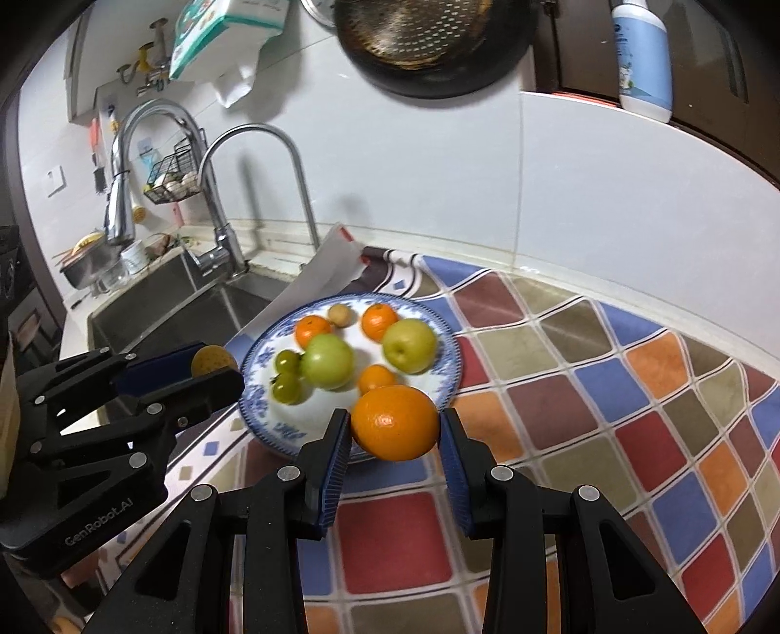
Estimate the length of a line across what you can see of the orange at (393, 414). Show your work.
Actual span ~ 3.0 cm
Endpoints: (391, 385), (398, 461)
Apparent span = sqrt((398 - 391)**2 + (461 - 385)**2) = 76 px
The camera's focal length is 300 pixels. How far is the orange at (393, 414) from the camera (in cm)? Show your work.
Depth = focal length * actual span / apparent span = 300 * 3.0 / 76 = 11.8 cm
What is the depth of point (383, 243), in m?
0.404
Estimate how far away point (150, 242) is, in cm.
72.2
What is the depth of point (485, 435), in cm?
21.9
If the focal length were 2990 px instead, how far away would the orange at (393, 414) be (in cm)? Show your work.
Depth = focal length * actual span / apparent span = 2990 * 3.0 / 76 = 118.0 cm
